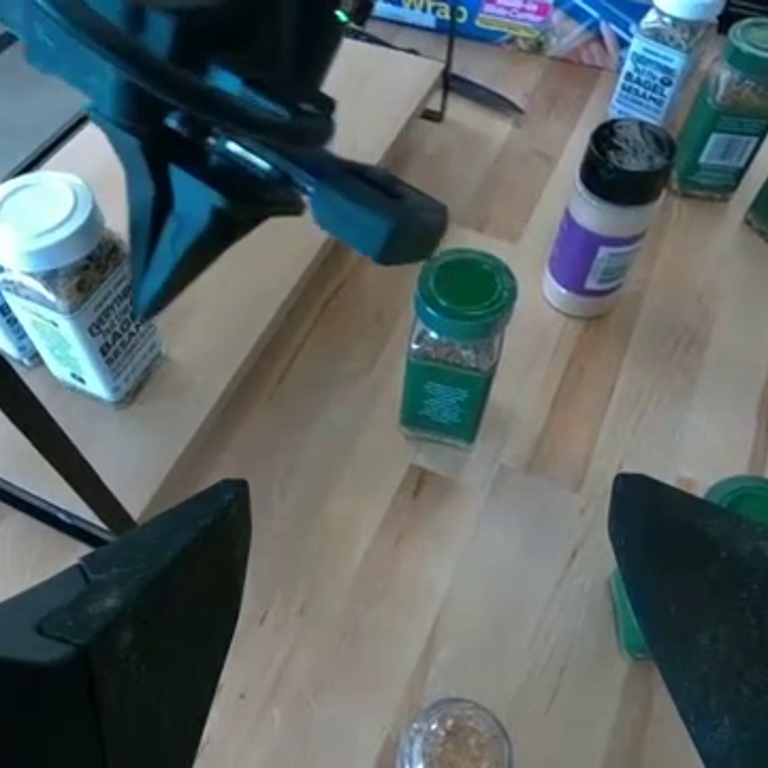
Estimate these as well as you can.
1. Tell me whether the jaws would still fall short of the green-lidded jar near 466,284 once pushed 0.5 m along their axis.
no
2. sideways offset the green-lidded jar near 466,284 vs gripper
0.036 m to the right
